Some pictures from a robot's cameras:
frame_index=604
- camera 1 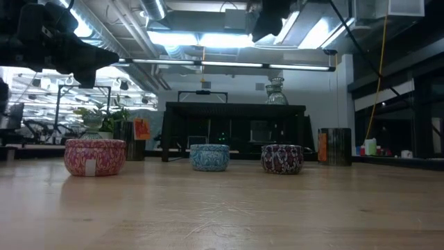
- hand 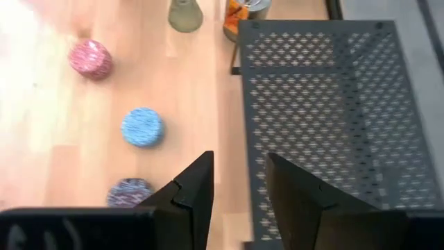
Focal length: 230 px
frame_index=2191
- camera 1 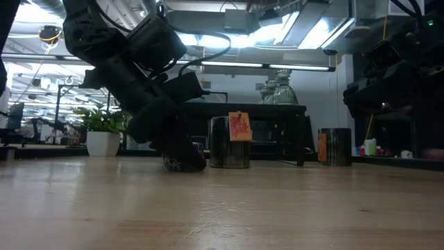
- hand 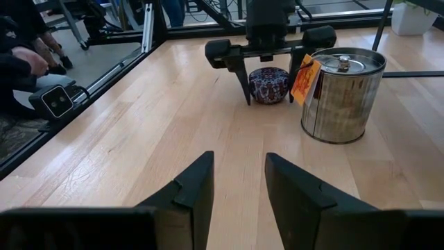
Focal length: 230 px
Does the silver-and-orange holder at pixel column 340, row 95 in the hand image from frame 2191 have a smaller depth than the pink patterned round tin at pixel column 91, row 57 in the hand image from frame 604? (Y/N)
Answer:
Y.
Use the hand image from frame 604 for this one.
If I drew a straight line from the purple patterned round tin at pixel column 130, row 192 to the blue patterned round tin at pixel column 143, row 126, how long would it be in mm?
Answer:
100 mm.
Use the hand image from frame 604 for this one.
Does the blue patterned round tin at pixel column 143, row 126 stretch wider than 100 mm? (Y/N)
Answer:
N.
